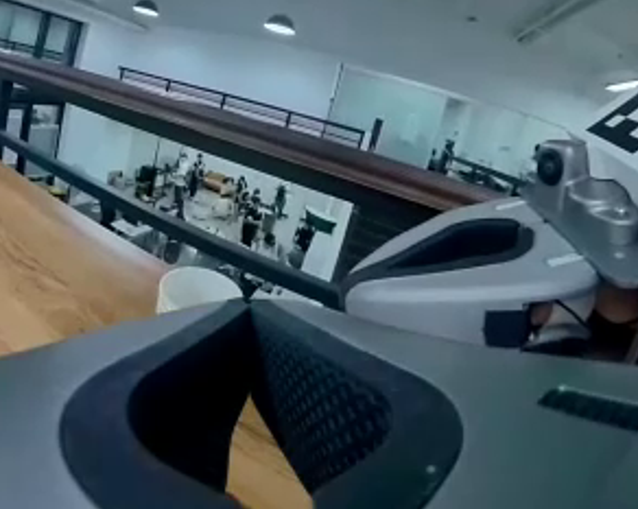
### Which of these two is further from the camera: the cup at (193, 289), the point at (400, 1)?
The point at (400, 1)

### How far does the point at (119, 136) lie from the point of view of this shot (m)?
Around 5.202 m

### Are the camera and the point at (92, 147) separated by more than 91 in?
Yes

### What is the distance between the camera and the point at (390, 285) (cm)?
Around 15.3 cm

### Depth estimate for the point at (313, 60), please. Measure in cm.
Around 518.9 cm

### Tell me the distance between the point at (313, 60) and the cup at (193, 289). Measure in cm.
Around 595.3 cm

